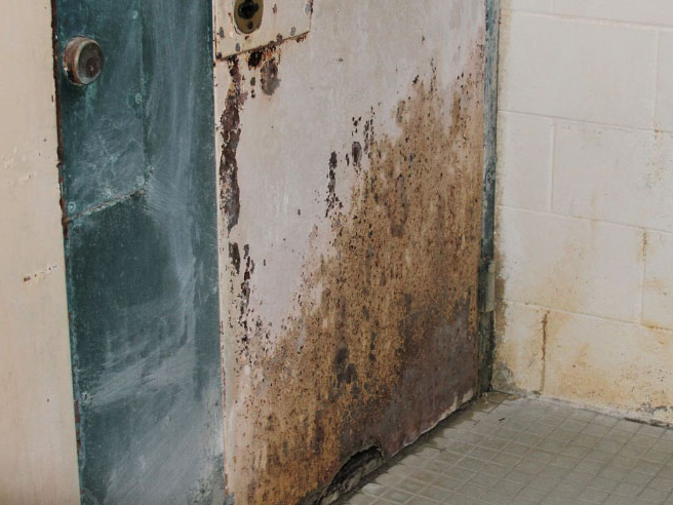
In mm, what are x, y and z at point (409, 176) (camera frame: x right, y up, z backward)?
(193, 201, -3886)

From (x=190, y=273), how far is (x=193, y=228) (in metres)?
0.10

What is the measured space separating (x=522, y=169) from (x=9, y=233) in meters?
1.94

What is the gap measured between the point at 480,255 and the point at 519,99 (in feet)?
1.53

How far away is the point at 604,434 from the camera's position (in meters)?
4.18

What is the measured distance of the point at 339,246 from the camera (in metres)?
3.65

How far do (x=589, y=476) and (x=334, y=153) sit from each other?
44.8 inches

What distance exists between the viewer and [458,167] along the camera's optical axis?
4110 millimetres

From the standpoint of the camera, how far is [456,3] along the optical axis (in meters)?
3.97

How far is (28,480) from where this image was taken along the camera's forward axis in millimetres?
2812

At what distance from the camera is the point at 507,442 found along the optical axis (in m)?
4.13

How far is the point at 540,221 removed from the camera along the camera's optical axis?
426 centimetres

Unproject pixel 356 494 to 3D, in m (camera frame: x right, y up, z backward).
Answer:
(0.05, -0.63, -3.84)

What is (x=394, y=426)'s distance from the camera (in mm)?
4009

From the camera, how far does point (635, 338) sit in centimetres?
420

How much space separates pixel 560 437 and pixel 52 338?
1.81 meters

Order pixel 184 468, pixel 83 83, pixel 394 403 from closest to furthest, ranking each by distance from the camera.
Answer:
1. pixel 83 83
2. pixel 184 468
3. pixel 394 403

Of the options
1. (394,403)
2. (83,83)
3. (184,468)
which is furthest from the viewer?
(394,403)

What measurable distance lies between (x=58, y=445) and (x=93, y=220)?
440 millimetres

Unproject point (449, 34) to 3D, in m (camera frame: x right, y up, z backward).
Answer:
(0.30, 0.58, -3.97)

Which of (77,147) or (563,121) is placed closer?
(77,147)

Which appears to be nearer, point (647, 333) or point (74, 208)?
point (74, 208)
